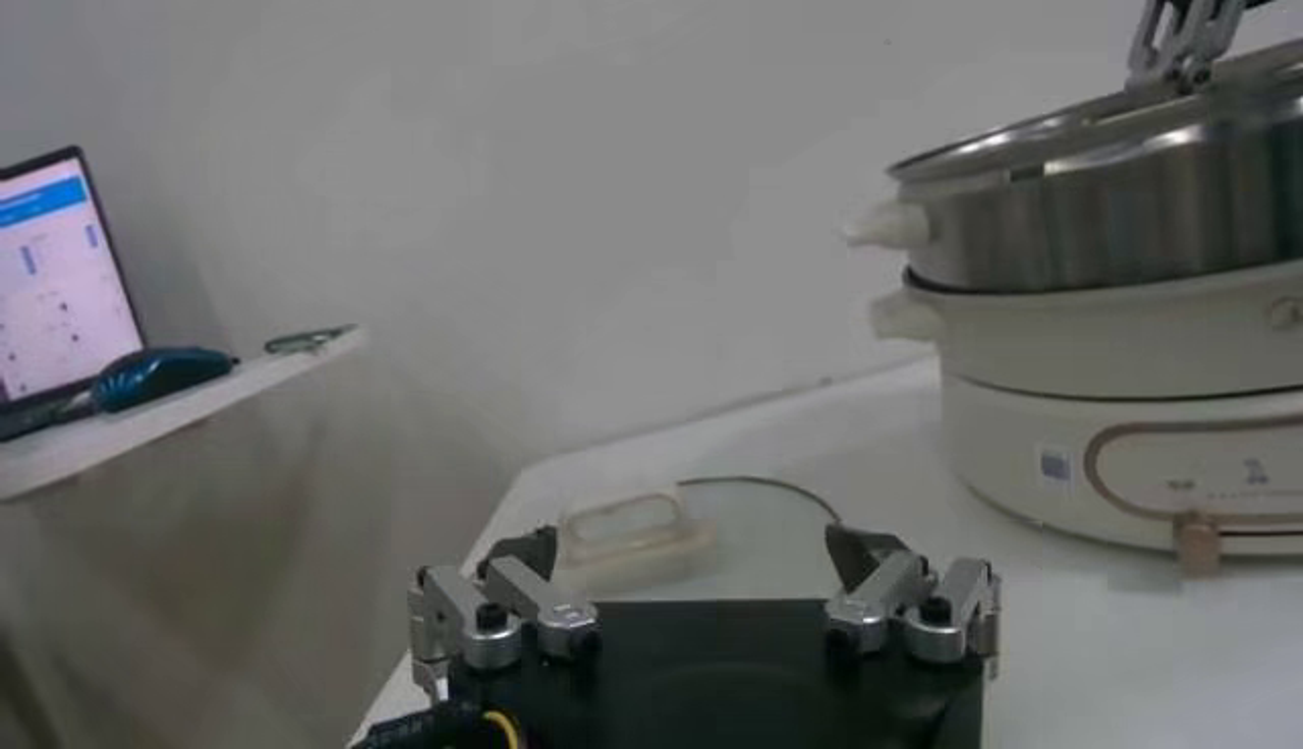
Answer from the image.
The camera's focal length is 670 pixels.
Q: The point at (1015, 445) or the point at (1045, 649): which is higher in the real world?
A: The point at (1015, 445)
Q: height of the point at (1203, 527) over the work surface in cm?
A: Approximately 3cm
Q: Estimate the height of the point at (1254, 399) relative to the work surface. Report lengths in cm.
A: Approximately 9cm
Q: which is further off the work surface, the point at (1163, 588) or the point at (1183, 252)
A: The point at (1183, 252)
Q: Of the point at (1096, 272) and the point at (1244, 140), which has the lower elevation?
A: The point at (1096, 272)
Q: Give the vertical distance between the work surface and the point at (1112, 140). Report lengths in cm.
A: Approximately 21cm
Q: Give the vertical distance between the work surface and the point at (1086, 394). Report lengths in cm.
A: Approximately 9cm
